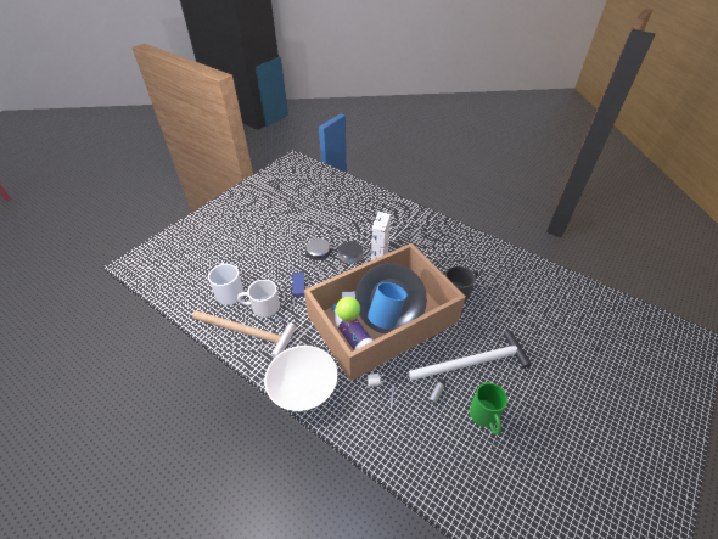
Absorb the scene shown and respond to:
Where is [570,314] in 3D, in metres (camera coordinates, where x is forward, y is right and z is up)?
(1.306, 0.653, -0.139)

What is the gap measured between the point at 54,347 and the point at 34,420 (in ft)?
1.312

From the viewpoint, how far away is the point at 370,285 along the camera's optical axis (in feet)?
4.084

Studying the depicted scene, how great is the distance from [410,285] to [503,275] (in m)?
0.376

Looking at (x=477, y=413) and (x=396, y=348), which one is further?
(x=396, y=348)

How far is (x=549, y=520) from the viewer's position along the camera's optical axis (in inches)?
36.38

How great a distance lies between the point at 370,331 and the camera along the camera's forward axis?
126.1cm

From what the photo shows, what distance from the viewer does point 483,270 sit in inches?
56.44

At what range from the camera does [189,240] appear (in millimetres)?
1538

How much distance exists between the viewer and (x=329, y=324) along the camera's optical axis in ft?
3.726

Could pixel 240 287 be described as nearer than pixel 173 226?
Yes

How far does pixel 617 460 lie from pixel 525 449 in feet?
0.708

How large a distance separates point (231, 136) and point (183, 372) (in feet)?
3.902

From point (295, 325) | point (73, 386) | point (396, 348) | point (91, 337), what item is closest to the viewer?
point (396, 348)

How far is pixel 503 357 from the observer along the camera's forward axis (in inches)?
46.78

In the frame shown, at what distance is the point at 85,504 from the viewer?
5.640 feet

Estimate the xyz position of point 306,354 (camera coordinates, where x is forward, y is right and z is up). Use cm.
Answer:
(117.1, -14.5, -23.3)
